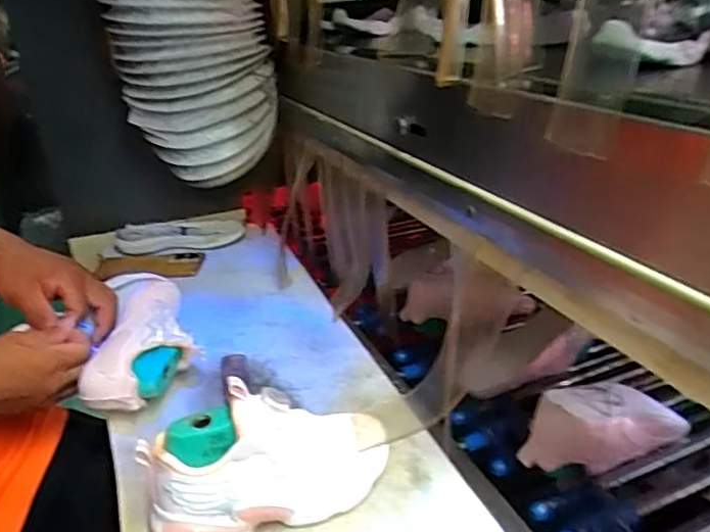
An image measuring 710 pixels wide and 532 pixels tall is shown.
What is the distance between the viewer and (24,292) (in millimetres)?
634

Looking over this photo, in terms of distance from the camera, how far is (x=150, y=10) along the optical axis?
72.9 cm

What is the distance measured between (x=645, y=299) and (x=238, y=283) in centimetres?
66.0

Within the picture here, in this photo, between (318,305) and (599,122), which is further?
(318,305)

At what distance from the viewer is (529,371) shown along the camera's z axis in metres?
0.679

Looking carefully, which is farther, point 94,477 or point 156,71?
point 156,71

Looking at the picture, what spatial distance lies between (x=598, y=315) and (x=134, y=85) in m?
0.692

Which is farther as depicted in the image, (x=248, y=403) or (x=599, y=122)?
(x=248, y=403)

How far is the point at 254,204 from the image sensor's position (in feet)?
4.239

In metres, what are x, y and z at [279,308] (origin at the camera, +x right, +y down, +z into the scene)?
(-0.101, 0.058, 0.804)

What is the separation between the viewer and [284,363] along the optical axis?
0.691 meters

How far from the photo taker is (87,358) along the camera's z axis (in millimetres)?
611

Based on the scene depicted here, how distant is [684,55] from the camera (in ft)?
1.573

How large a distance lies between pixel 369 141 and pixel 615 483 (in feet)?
1.397

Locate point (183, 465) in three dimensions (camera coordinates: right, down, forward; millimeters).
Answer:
(-127, 147, 444)

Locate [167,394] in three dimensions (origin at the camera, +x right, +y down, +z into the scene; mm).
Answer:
(-204, 140, 651)

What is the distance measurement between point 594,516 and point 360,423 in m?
0.222

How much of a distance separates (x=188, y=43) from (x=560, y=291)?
57.8 centimetres

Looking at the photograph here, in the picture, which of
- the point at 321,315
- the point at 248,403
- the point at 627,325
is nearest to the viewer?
the point at 627,325

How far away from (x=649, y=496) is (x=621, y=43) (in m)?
0.404

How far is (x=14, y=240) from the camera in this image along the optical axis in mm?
670

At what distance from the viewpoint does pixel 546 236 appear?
0.399 metres

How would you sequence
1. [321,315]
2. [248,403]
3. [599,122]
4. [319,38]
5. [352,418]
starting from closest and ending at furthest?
[599,122], [248,403], [352,418], [321,315], [319,38]
